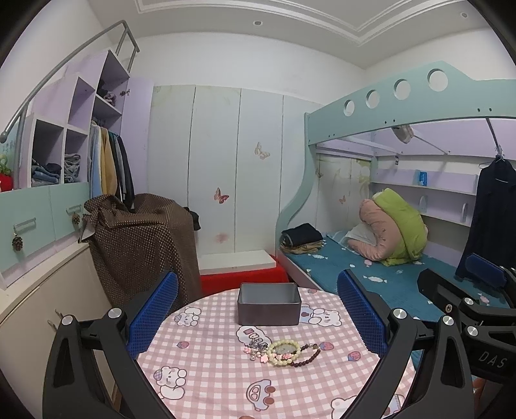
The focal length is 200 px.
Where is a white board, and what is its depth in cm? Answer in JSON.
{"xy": [258, 156], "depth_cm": 168.2}
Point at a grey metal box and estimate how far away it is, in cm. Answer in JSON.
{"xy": [264, 304], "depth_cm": 40.9}
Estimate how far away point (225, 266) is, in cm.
146.1
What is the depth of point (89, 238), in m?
0.721
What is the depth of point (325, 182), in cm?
189.5
